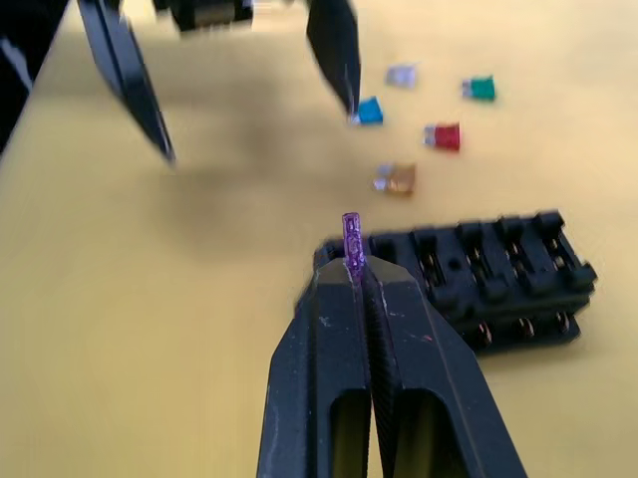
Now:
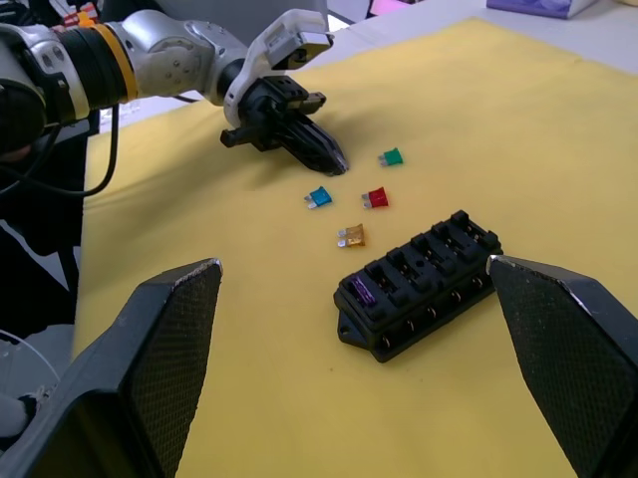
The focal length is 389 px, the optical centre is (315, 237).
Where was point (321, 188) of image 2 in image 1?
[373, 99]
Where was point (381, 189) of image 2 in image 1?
[455, 127]
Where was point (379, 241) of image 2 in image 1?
[431, 199]
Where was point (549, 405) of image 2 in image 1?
on the gripper
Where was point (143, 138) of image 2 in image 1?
out of view
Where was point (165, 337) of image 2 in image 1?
on the gripper
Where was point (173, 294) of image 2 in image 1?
on the gripper
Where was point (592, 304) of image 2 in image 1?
on the gripper
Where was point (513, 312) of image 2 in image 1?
on the gripper
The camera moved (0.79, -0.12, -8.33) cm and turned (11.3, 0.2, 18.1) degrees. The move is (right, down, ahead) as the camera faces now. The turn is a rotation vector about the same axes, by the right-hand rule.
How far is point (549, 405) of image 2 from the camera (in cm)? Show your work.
In image 1: it moves with the camera, so can't triangulate
Depth ≈ 7.8 cm
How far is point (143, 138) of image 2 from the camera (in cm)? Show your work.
In image 1: out of view, so can't triangulate
Depth ≈ 41.4 cm
